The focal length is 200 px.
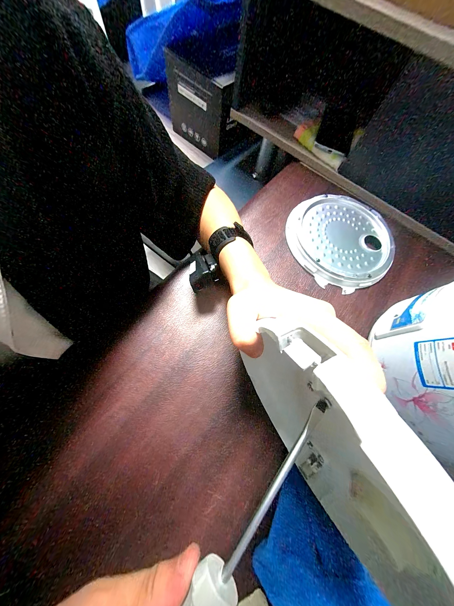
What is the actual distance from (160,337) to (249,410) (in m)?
0.158

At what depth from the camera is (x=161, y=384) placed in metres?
0.261

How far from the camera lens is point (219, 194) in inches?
12.37

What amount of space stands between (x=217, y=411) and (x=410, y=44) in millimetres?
568

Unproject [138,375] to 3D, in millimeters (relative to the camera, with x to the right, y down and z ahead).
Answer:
(-117, 97, 262)

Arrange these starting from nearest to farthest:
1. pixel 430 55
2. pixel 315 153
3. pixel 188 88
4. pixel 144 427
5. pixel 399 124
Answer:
1. pixel 144 427
2. pixel 430 55
3. pixel 399 124
4. pixel 315 153
5. pixel 188 88

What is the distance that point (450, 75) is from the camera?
0.897ft

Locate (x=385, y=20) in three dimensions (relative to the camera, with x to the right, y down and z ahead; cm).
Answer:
(21.5, -38.4, 26.9)

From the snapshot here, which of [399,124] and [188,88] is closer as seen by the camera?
[399,124]

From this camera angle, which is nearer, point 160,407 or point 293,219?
point 160,407

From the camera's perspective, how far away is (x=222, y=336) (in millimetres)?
294

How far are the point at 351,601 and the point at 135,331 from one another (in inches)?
14.32

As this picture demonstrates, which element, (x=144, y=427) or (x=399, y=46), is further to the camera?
(x=399, y=46)

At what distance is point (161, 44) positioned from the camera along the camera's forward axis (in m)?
0.471

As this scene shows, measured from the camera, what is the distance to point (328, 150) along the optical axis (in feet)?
1.380

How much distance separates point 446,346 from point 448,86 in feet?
1.251

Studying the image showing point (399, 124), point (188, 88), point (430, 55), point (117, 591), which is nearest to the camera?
point (117, 591)

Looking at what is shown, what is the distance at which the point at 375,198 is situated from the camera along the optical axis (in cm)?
42.2

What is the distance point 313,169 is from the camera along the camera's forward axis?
0.448 m

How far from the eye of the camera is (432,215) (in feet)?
1.265

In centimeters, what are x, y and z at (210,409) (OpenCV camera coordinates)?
(-2.1, 14.0, 25.8)

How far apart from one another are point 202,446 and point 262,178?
644 mm

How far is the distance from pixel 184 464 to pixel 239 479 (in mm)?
67
